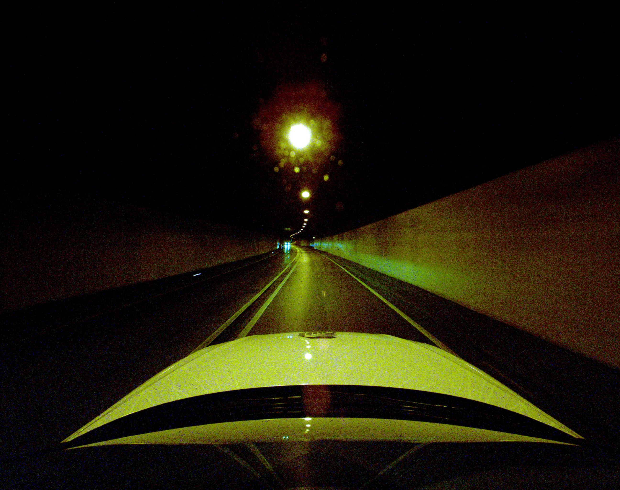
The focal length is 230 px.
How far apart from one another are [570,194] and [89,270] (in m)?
10.2

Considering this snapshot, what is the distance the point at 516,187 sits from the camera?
395 centimetres

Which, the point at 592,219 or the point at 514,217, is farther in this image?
the point at 514,217

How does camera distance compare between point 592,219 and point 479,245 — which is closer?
point 592,219

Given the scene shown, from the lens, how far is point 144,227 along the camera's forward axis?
27.5 feet

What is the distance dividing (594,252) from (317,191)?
12.4m

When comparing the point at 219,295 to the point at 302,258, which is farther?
the point at 302,258

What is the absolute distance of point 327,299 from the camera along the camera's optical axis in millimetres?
6458

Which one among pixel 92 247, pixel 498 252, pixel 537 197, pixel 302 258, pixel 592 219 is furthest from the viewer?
pixel 302 258

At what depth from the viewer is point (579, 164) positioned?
3.00m

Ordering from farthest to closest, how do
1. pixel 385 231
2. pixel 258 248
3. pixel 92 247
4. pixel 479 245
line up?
pixel 258 248
pixel 385 231
pixel 92 247
pixel 479 245

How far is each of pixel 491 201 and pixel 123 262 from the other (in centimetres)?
1011

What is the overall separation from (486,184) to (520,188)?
0.79 metres

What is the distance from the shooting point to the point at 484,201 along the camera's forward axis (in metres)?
4.70

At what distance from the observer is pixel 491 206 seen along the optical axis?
4461 mm

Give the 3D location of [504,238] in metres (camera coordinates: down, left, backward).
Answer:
(-0.10, -3.43, -4.19)

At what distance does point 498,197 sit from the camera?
4303 millimetres

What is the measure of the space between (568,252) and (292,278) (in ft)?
28.3

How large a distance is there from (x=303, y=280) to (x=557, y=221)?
7845mm

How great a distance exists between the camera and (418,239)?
7.65 meters

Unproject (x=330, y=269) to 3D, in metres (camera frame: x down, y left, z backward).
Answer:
(1.49, -0.94, -13.60)

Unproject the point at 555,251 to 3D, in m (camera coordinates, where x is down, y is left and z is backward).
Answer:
(0.12, -3.41, -3.28)

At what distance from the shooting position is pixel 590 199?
2.87 m
